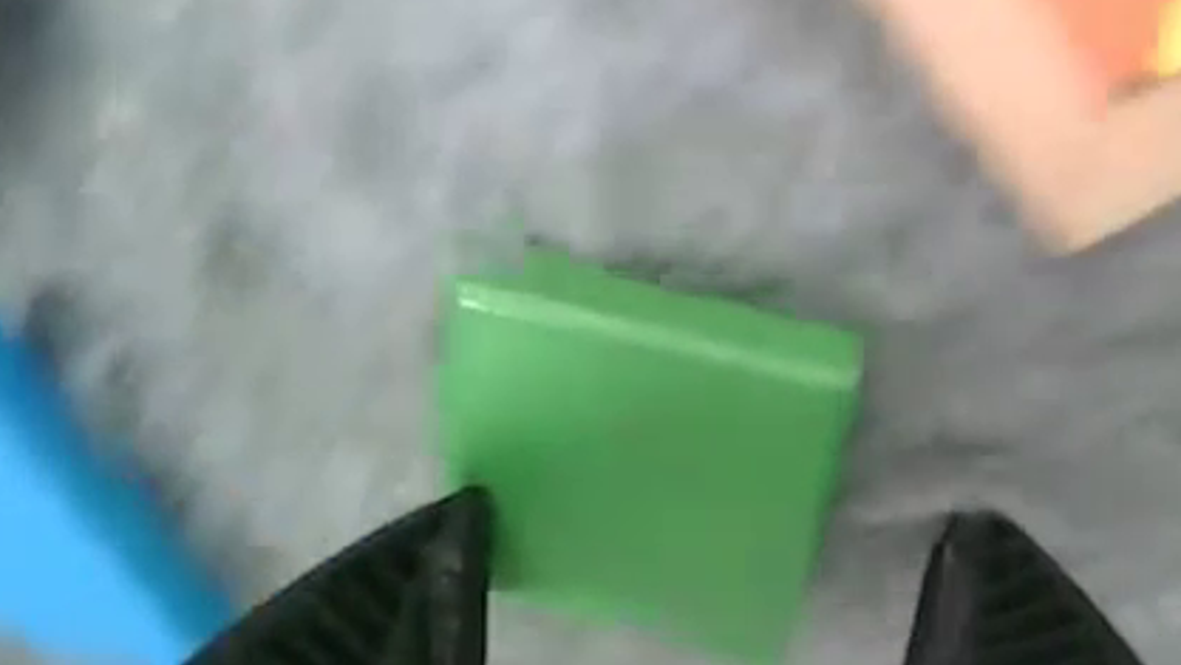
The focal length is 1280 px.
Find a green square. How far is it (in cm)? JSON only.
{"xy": [655, 434], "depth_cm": 11.0}
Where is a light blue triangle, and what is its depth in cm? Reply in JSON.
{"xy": [49, 553], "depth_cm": 12.2}
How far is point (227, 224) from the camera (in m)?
0.113
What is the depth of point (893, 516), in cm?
12.3
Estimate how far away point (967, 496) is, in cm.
12.1
